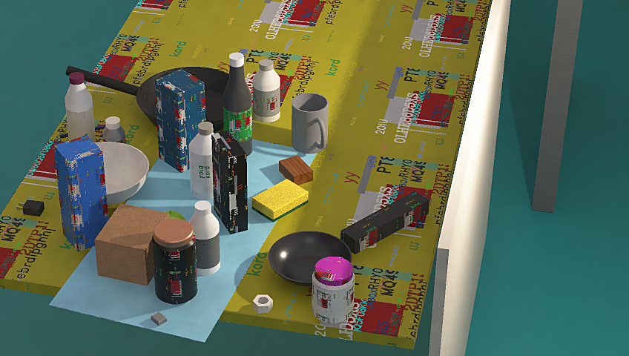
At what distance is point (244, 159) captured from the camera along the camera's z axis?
2711 mm

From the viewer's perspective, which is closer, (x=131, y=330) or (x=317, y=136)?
(x=317, y=136)

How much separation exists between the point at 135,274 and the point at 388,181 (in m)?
0.595

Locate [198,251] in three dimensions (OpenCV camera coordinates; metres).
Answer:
(-0.216, 0.138, 2.665)

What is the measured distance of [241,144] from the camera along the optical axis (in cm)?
299.7

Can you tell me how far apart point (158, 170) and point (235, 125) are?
186 millimetres

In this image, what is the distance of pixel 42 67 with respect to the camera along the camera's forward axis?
4814 mm

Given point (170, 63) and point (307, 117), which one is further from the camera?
point (170, 63)

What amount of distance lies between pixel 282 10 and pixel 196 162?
0.819 meters

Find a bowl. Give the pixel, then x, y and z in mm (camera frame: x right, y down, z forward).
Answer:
(303, 254), at (-21, 147, 2744)

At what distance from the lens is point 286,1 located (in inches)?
141.14

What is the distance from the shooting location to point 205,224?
2637 millimetres

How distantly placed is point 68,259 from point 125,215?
0.145 metres

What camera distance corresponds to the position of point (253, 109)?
313.7 centimetres

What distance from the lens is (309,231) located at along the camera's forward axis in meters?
2.751

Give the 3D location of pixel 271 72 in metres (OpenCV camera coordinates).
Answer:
(-0.092, -0.228, 3.080)

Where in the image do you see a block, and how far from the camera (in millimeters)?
(159,318), 2577 millimeters

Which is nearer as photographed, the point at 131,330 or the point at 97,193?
the point at 97,193

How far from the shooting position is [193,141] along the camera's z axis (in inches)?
112.01
